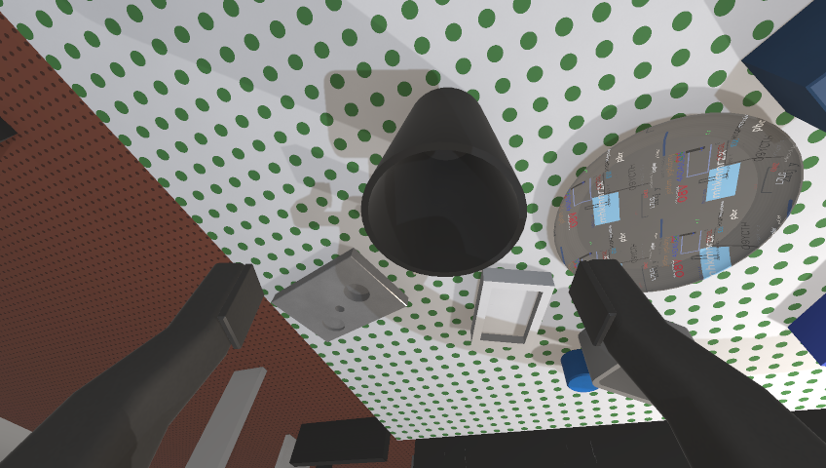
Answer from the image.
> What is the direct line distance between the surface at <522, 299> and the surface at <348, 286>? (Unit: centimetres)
15.0 cm
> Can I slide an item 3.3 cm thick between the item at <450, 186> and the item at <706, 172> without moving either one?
yep
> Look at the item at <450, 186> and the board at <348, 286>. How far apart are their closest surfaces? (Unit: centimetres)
9.9 cm
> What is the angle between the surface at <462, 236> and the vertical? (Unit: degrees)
6°
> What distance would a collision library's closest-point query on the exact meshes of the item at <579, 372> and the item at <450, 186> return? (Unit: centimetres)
22.9 cm
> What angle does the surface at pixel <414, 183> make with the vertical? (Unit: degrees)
6°
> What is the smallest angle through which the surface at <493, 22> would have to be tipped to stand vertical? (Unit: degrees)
90°
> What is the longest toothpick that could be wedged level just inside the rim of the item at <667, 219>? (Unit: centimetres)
13.9 cm
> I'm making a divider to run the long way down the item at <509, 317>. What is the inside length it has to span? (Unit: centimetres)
7.0 cm
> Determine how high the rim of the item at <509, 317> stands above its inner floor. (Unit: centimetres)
0.8 cm
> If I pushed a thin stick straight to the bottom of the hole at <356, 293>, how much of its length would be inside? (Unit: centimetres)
0.9 cm
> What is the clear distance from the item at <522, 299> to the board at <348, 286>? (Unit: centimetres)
6.0 cm
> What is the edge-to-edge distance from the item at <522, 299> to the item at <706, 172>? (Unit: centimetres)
1.6 cm
